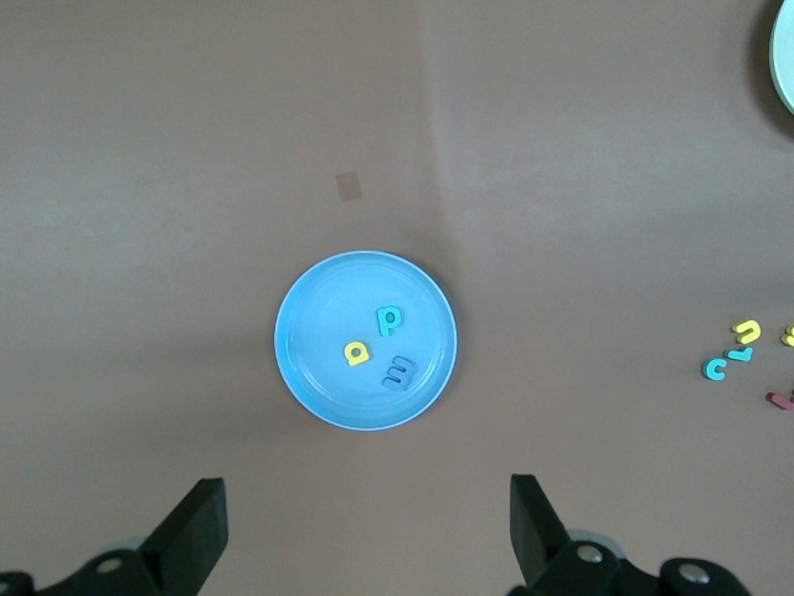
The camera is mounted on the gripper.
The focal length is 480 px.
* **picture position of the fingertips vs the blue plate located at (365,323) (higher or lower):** lower
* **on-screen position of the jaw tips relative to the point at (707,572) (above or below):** above
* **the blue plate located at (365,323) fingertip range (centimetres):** 37.7
